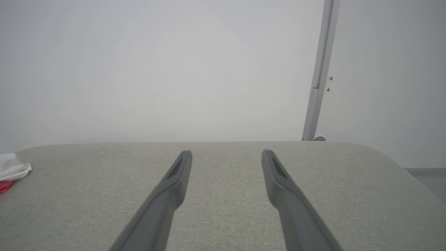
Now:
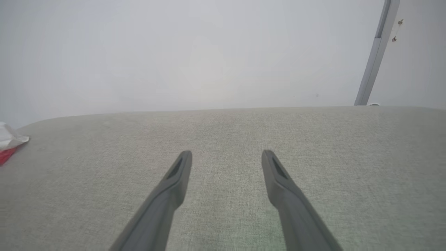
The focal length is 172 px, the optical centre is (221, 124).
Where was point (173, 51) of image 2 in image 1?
[161, 94]
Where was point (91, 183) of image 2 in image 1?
[97, 201]
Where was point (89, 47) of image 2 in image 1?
[88, 87]
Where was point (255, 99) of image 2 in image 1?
[227, 133]
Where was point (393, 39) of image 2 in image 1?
[328, 90]
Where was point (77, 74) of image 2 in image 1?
[74, 107]
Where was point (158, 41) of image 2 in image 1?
[149, 86]
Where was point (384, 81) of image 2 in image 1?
[325, 119]
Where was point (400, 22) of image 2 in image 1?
[331, 78]
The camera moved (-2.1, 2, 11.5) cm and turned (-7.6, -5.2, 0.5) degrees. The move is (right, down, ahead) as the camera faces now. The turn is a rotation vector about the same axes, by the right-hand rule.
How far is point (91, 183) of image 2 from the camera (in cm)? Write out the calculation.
Same point in image 1: (97, 201)
Lens distortion: small
Corrected for the turn = (97, 201) rotated by (7.6, 5.2, -0.5) degrees = (125, 172)
Disparity in x = 125 - 91 = 34 px
Pixels from centre = 125 - 221 = -96 px
Depth = (focal length × move right - pixels from centre × move ahead) / disparity = (172 × (-2.1) - (-96) × 11.5) / 34 = (-361.2 - (-1104)) / 34 = 742.8 / 34 = 21.8 cm
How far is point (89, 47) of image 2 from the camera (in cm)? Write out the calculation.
Same point in image 1: (88, 87)
Lens distortion: too large to triangulate
Depth ≈ 48.4 cm
